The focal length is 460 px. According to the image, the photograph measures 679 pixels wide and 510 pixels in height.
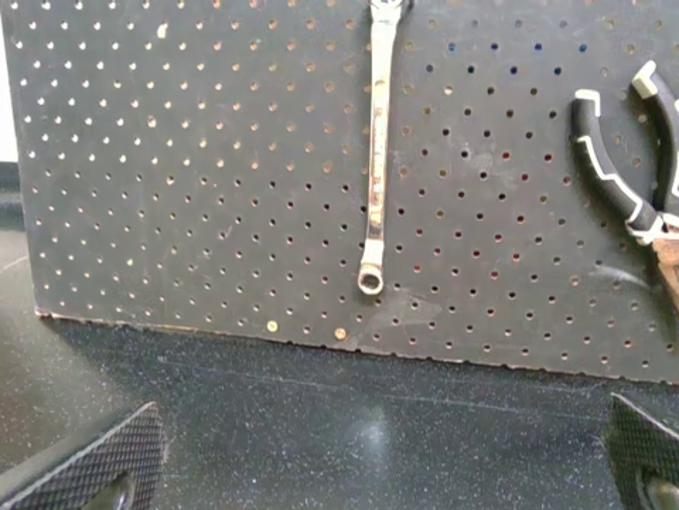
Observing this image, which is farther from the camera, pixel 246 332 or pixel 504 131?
pixel 246 332

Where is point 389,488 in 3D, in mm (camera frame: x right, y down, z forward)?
(27, 125, 244)

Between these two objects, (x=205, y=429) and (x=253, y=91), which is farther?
(x=253, y=91)

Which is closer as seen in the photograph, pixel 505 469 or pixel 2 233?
pixel 505 469

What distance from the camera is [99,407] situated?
305mm

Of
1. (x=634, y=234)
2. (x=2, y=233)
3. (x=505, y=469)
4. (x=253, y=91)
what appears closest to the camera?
(x=505, y=469)

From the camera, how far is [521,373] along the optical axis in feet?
1.020

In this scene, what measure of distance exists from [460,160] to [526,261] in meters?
0.080

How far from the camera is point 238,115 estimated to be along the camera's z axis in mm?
318

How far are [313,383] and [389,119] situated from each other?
0.183 m

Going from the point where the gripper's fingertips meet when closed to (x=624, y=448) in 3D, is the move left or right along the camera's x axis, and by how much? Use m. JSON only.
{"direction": "right", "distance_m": 0.047}

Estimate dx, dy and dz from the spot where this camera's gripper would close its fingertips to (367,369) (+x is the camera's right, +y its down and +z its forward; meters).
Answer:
(0.013, 0.045, 0.229)

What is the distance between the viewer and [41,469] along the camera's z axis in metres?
0.073

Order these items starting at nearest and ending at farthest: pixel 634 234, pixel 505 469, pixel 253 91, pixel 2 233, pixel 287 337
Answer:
pixel 505 469 < pixel 634 234 < pixel 253 91 < pixel 287 337 < pixel 2 233

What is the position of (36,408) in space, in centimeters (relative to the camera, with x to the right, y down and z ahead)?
(-19.4, 9.9, 30.7)

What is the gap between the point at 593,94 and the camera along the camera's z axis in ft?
0.861

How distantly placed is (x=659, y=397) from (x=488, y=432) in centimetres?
12.2

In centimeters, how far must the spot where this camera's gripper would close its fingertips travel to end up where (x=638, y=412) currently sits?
5.1

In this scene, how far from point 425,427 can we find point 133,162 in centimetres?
27.5

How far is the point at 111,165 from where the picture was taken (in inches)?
13.83

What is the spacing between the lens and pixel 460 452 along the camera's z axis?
0.850 feet

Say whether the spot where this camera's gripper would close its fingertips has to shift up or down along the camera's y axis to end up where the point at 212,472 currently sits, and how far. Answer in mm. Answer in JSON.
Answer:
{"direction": "down", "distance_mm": 85}

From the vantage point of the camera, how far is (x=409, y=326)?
32.8 cm

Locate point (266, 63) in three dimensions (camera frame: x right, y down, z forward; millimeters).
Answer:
(-47, -126, 305)

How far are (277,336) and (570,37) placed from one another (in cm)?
28.0

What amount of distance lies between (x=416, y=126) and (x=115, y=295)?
0.271 m

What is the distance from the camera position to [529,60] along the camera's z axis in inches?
10.53
